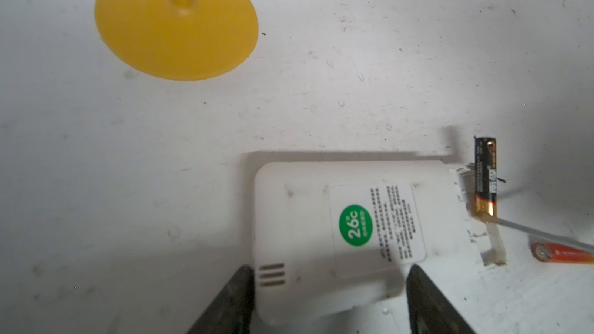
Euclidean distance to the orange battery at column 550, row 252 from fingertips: 134 millimeters
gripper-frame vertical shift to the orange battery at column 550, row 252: down: 31 millimeters
